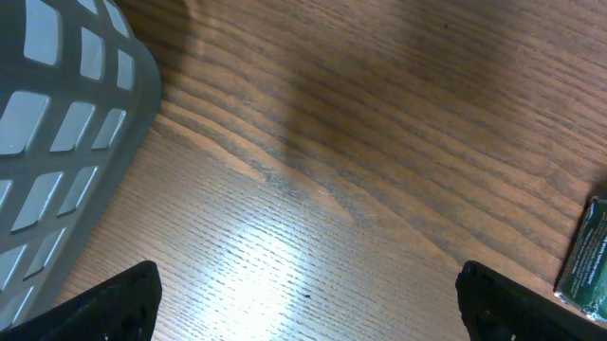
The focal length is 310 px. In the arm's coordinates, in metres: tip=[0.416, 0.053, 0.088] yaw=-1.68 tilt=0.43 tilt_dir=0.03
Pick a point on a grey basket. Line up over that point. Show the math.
Grey basket: at (81, 77)
Spot straight below the gripper: (314, 220)
Error right in the picture ≈ -0.089 m
Error up in the picture ≈ 0.070 m
Picture right, in the arm's axes = (cos(yaw), sin(yaw)) = (cos(-1.68), sin(-1.68)) = (-0.109, -0.994)
Picture up, in the arm's axes = (-sin(yaw), cos(yaw)) = (0.994, -0.109)
Move = error right × picture right + error up × picture up = -0.089 × (-0.109, -0.994) + 0.070 × (0.994, -0.109) = (0.079, 0.081) m
Goal = tip + move = (0.416, 0.053) + (0.079, 0.081) = (0.495, 0.134) m
Distance to move = √(0.079² + 0.081²) = 0.113 m
Lined up to begin with (within 0.02 m)? 0.113 ≥ 0.02, so no
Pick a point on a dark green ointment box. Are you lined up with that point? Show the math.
Dark green ointment box: at (580, 292)
Spot straight below the gripper: (314, 220)
Error right in the picture ≈ 0.151 m
Error up in the picture ≈ -0.035 m
Picture right, in the arm's axes = (cos(yaw), sin(yaw)) = (cos(-1.68), sin(-1.68)) = (-0.109, -0.994)
Picture up, in the arm's axes = (-sin(yaw), cos(yaw)) = (0.994, -0.109)
Move = error right × picture right + error up × picture up = 0.151 × (-0.109, -0.994) + (-0.035) × (0.994, -0.109) = (-0.051, -0.146) m
Goal = tip + move = (0.416, 0.053) + (-0.051, -0.146) = (0.365, -0.093) m
Distance to move = √((-0.051)² + (-0.146)²) = 0.155 m
Lined up (within 0.02 m)? 0.155 ≥ 0.02, so no
